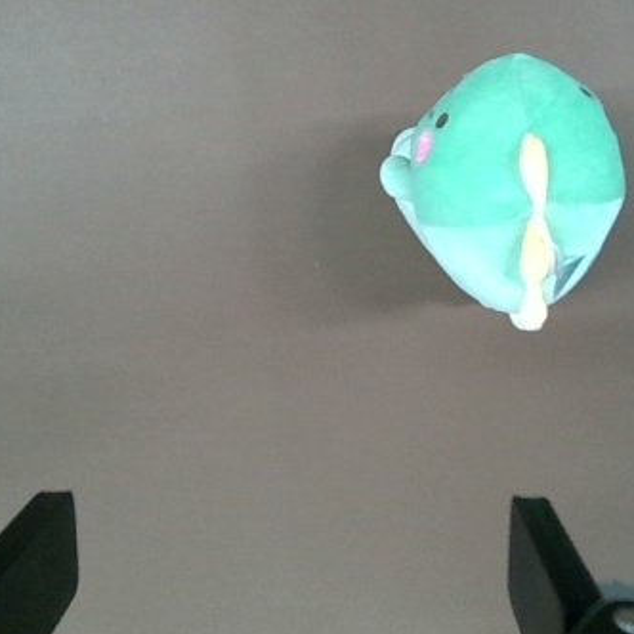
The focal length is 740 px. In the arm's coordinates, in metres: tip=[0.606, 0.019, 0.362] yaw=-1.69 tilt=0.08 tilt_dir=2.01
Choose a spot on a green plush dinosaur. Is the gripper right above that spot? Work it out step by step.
Green plush dinosaur: pixel (507, 176)
Going straight down, the gripper lands at: (361, 249)
Gap right in the image ≈ 0.072 m
Gap up in the image ≈ 0.062 m
Image right, in the arm's axes = (cos(yaw), sin(yaw)) = (cos(-1.69), sin(-1.69)) = (-0.119, -0.993)
Image up, in the arm's axes = (-sin(yaw), cos(yaw)) = (0.993, -0.119)
Move = gap right · image right + gap up · image up = 0.072 · (-0.119, -0.993) + 0.062 · (0.993, -0.119) = (0.053, -0.079) m
Target = tip + move = (0.606, 0.019) + (0.053, -0.079) = (0.659, -0.060) m
Distance to move = √(0.053² + (-0.079)²) = 0.095 m
Lined up (within 0.02 m)? 0.095 ≥ 0.02, so no
